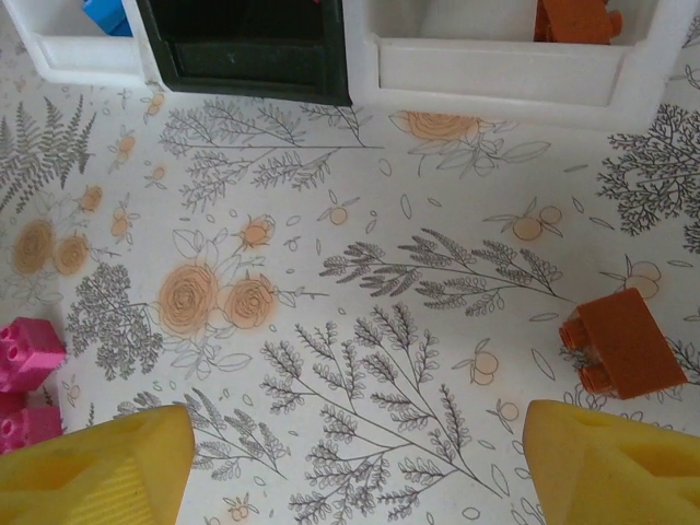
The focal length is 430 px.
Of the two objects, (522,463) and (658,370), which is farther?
(522,463)

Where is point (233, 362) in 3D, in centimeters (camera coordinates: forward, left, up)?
(21.7, 6.1, -5.1)

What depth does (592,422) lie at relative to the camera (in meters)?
0.079

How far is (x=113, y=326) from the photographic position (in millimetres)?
252

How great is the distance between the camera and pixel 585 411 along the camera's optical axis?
0.083 m

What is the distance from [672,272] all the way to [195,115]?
268 millimetres

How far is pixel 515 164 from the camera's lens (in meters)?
0.193

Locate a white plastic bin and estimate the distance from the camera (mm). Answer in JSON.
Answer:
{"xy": [82, 55], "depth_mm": 265}

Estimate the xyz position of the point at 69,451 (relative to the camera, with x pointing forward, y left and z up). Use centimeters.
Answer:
(7.1, 4.8, -3.2)

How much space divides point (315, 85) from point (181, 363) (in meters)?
0.159

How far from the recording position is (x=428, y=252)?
197mm

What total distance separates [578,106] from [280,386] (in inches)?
6.84

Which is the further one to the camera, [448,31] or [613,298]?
[448,31]

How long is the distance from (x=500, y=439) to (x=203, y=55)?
0.760 ft

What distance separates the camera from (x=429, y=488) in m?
0.171

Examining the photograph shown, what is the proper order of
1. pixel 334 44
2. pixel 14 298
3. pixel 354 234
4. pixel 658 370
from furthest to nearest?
pixel 14 298
pixel 354 234
pixel 334 44
pixel 658 370

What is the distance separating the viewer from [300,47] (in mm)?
196

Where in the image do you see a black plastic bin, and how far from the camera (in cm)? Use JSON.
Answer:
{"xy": [252, 82], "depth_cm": 21.9}

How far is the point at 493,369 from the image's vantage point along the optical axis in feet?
0.572
